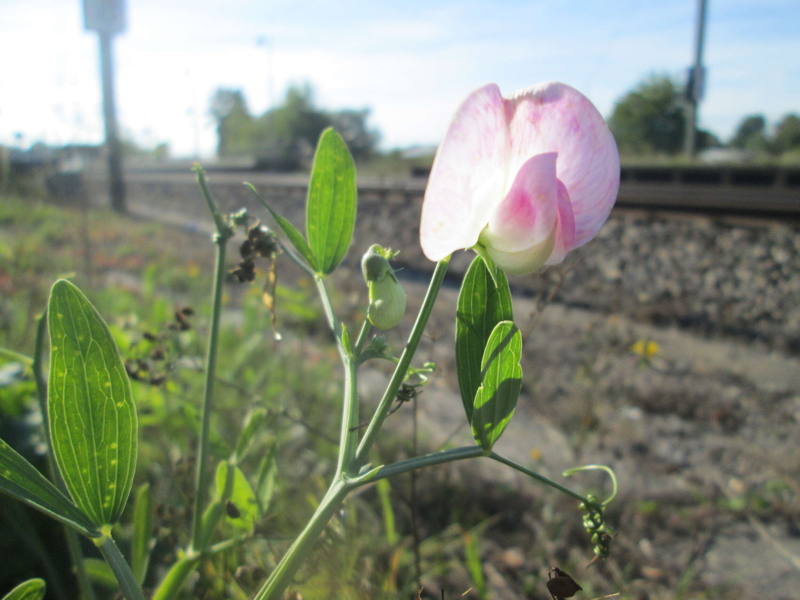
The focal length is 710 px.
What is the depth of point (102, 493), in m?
0.10
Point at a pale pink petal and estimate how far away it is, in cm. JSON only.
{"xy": [466, 176], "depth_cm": 8.8}
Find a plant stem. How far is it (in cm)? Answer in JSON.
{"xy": [211, 362], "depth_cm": 11.8}
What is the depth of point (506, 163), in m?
0.09
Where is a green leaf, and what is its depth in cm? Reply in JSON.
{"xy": [88, 406], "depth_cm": 9.6}
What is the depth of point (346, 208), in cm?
11.9
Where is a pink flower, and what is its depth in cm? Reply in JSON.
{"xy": [521, 177], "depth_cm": 8.5}
